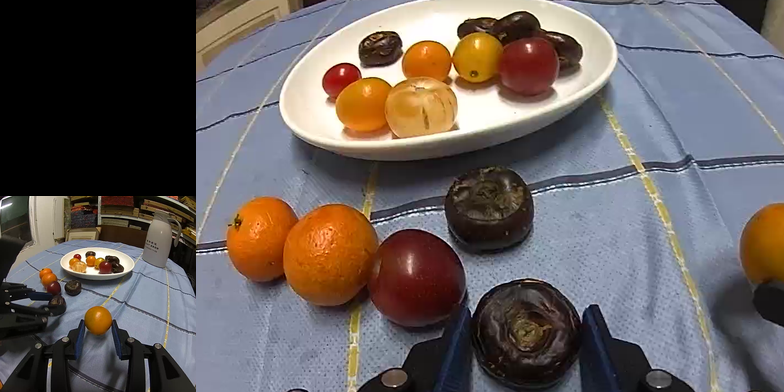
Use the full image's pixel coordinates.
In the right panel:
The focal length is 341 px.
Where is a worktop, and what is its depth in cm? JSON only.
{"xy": [723, 133], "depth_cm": 21.3}
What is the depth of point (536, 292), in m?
0.123
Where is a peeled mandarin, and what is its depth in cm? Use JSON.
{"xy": [420, 106], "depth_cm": 16.1}
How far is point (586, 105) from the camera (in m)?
0.225
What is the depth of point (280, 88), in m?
0.263
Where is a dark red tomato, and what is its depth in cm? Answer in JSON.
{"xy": [416, 278], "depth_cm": 11.7}
